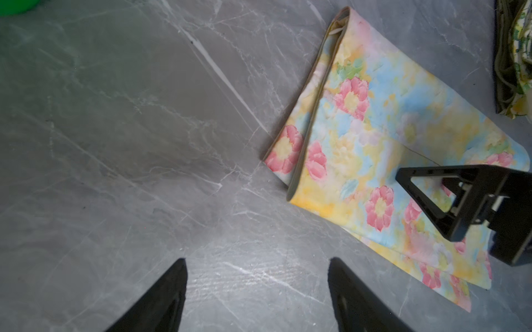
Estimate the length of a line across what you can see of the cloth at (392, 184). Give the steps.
Real size ~ 21.8 cm
Edges: (359, 239), (451, 88)
Size in pixels = sqrt((451 - 359)**2 + (239 - 88)**2) = 177 px
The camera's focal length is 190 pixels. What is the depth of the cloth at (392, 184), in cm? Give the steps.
Depth = focal length * real size / size in pixels = 190 * 21.8 / 177 = 23.4 cm
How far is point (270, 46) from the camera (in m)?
0.186
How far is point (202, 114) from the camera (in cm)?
16.5
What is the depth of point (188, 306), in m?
0.161
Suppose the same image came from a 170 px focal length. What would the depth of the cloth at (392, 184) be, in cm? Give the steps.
Depth = focal length * real size / size in pixels = 170 * 21.8 / 177 = 20.9 cm
